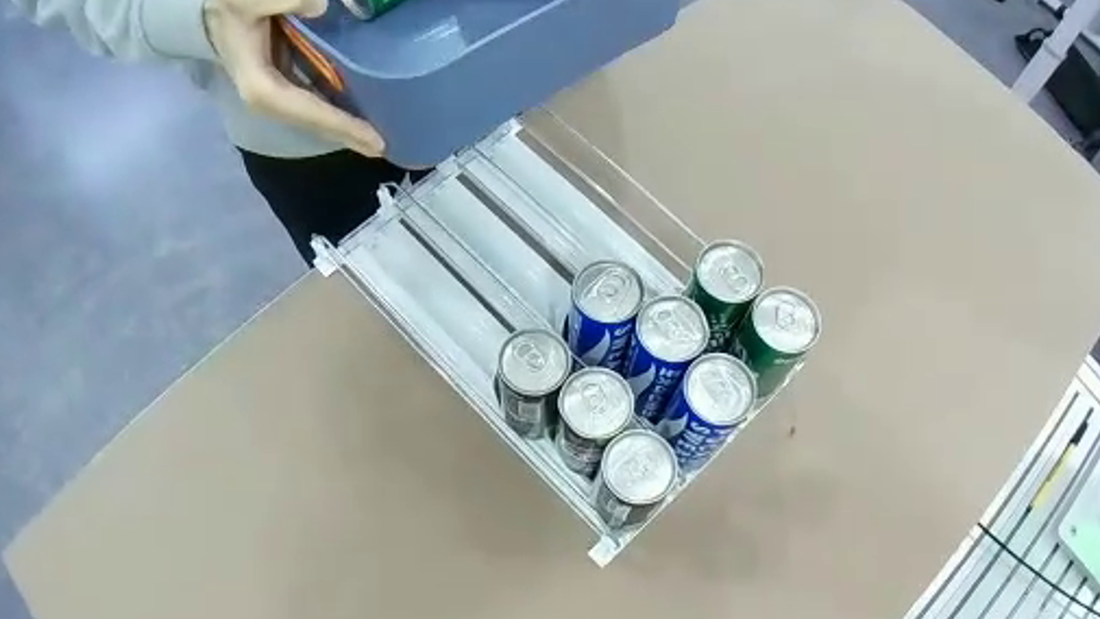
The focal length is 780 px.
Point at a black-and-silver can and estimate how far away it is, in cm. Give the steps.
Position in the image: (536, 362)
Edge pixels: (497, 383), (563, 383)
Span in the image = 563 - 497 = 66 px
Real span ≈ 4.5 cm
Depth = focal length × real span / span in the image = 780 × 4.5 / 66 = 53.2 cm
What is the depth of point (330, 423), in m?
0.657
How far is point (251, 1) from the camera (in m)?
0.396
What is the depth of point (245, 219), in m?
1.729
